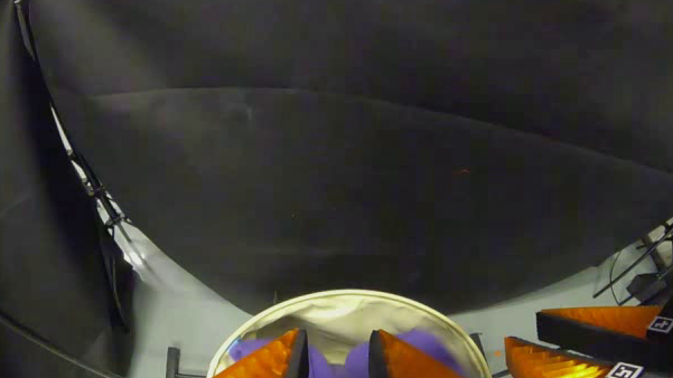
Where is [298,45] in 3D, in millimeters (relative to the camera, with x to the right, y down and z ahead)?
(-34, -144, 291)

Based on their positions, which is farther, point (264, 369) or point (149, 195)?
point (149, 195)

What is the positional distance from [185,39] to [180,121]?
104mm

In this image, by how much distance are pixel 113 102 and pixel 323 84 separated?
237mm

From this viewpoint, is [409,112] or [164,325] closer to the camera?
[409,112]

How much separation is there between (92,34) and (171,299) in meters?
0.633

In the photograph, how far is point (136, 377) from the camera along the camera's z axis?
56.1 cm

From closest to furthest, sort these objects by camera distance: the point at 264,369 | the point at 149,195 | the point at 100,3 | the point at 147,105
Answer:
the point at 264,369 < the point at 100,3 < the point at 147,105 < the point at 149,195

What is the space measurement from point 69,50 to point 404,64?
356 mm

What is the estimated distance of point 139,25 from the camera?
0.270m

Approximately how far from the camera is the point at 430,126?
349mm

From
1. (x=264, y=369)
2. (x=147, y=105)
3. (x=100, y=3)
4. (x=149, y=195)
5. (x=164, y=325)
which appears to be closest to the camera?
(x=264, y=369)

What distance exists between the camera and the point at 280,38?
0.938 ft

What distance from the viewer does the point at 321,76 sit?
31.4 centimetres

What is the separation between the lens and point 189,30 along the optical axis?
278 mm

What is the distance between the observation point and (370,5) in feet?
0.854

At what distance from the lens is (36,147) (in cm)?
33.2

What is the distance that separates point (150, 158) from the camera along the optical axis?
0.390 m

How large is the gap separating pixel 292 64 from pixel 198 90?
0.101 metres

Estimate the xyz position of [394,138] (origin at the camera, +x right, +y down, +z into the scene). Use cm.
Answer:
(6.0, -5.9, 36.0)

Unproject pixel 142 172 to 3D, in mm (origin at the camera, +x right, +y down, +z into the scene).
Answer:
(-247, -22, 408)

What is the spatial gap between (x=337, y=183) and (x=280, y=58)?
0.176 meters

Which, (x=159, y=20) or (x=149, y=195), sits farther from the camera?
(x=149, y=195)
